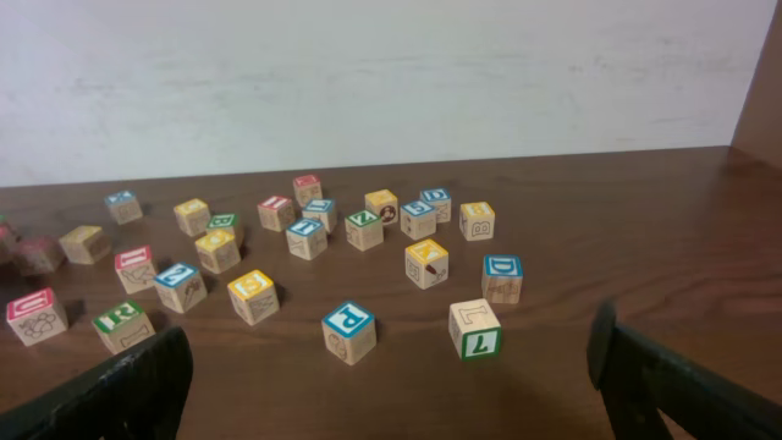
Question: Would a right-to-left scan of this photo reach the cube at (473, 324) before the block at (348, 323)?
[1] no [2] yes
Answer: 2

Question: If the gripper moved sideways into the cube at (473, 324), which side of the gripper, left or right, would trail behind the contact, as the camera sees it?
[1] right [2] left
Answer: 2

